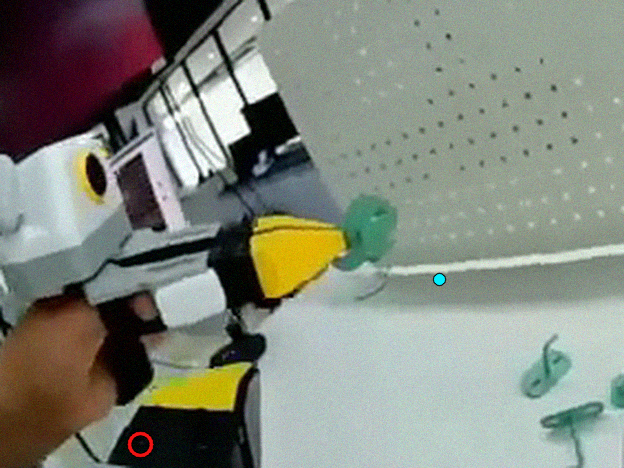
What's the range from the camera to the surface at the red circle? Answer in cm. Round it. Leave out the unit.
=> 8
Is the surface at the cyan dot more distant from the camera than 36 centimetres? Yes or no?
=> Yes.
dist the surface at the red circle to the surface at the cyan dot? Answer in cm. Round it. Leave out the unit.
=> 51
